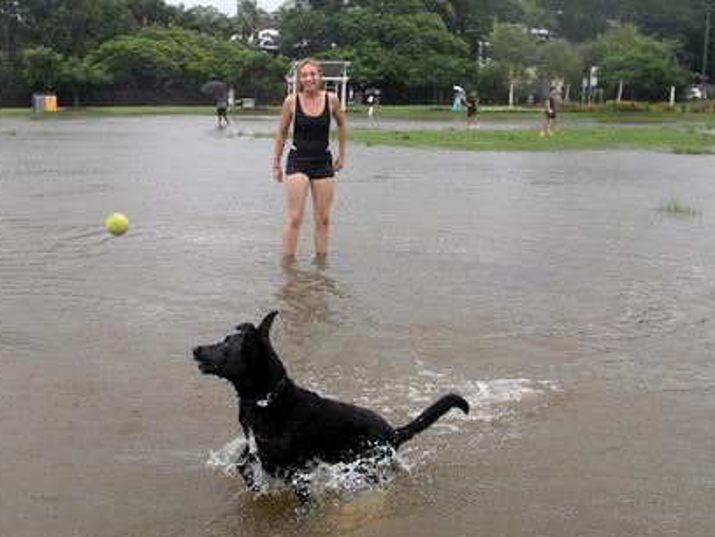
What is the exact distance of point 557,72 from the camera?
66.9 m

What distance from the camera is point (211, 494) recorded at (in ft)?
12.9

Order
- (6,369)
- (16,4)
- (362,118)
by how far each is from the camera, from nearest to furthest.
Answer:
(6,369)
(362,118)
(16,4)

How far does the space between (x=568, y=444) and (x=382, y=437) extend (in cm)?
100

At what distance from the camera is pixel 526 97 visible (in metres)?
74.8

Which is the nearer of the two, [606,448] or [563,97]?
[606,448]

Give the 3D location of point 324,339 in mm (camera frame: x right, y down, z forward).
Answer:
(-221, 465, 6266)

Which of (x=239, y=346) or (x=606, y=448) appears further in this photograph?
(x=606, y=448)

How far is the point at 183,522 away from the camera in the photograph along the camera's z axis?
144 inches

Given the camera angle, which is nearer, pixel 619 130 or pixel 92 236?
pixel 92 236

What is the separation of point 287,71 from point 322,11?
7.79m

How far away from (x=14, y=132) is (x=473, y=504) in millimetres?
32960

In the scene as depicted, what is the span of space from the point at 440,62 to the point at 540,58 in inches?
281

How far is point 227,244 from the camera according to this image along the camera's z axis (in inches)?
385

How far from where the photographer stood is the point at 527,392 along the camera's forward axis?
17.5ft

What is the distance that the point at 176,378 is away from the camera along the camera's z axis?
536 centimetres

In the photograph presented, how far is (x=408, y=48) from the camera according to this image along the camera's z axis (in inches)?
2754

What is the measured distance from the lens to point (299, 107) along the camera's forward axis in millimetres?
8517

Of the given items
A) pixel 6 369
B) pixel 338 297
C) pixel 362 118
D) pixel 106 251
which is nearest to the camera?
pixel 6 369

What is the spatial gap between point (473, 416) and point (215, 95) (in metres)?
67.2

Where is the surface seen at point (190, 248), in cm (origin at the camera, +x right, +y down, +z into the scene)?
(-168, -20, 953)

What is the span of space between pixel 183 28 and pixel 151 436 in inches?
3075

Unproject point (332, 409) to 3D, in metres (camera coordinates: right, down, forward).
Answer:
(-0.11, 0.60, 4.08)
